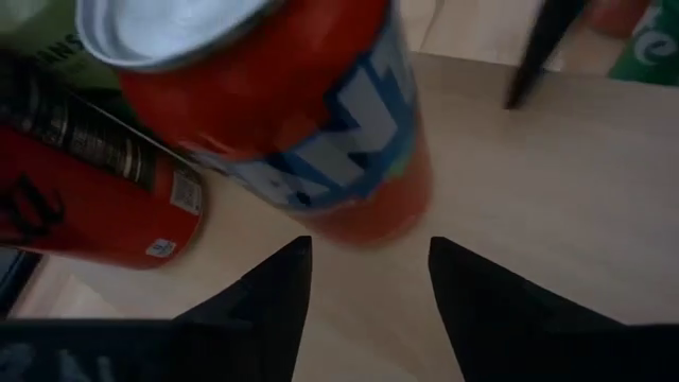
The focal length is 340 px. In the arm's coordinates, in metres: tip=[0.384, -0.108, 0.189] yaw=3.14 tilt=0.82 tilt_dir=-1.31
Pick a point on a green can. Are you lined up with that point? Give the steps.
Green can: at (647, 64)
Spot straight below the gripper: (393, 279)
Error right in the image ~ 0.159 m
Error up in the image ~ 0.132 m
Image right, in the arm's axes = (cos(yaw), sin(yaw)) = (cos(3.14), sin(3.14)) = (-1.000, 0.002)
Image up, in the arm's axes = (-sin(yaw), cos(yaw)) = (-0.002, -1.000)
Move = error right * image right + error up * image up = 0.159 * (-1.000, 0.002) + 0.132 * (-0.002, -1.000) = (-0.159, -0.132) m
New position = tip + move = (0.384, -0.108) + (-0.159, -0.132) = (0.225, -0.240) m
Length of the move = sqrt((-0.159)**2 + (-0.132)**2) = 0.207 m
Lined up (within 0.02 m)? 0.207 >= 0.02, so no
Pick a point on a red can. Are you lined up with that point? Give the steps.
Red can: at (102, 196)
Spot straight below the gripper: (393, 279)
Error right in the image ~ -0.104 m
Error up in the image ~ 0.027 m
Image right, in the arm's axes = (cos(yaw), sin(yaw)) = (cos(3.14), sin(3.14)) = (-1.000, 0.002)
Image up, in the arm's axes = (-sin(yaw), cos(yaw)) = (-0.002, -1.000)
Move = error right * image right + error up * image up = -0.104 * (-1.000, 0.002) + 0.027 * (-0.002, -1.000) = (0.104, -0.027) m
New position = tip + move = (0.384, -0.108) + (0.104, -0.027) = (0.488, -0.135) m
Length of the move = sqrt(0.104**2 + (-0.027)**2) = 0.107 m
Lined up (within 0.02 m)? 0.107 >= 0.02, so no
